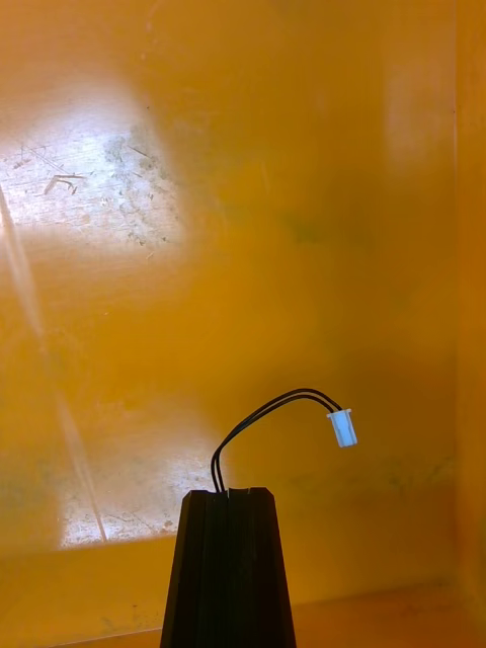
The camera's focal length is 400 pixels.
> closest to cam between the spot at (361,158) and the spot at (72,532)? Answer in JSON.
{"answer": "spot at (361,158)"}
> what depth is the spot at (76,110) at
Use centimeters. Answer in JSON.
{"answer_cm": 12.2}
> What is the distance between the camera and the spot at (169,556)? Use centimeters. Answer in JSON.
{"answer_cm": 17.0}
> What margin of depth does the spot at (396,392) have over the spot at (387,175)? Use centimeters. Answer in JSON.
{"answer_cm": 2.2}
> What is the true 3D distance from the spot at (76,110) to the spot at (387,175)? Use centimeters. Answer in JSON.
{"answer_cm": 10.2}
> From where this photo was taken, how far away is the spot at (267,311)? Use centimeters. Answer in JSON.
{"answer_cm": 14.3}
> What distance is there between the spot at (361,158) and the spot at (169,556)? Use centimeters. Answer in JSON.
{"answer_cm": 17.5}
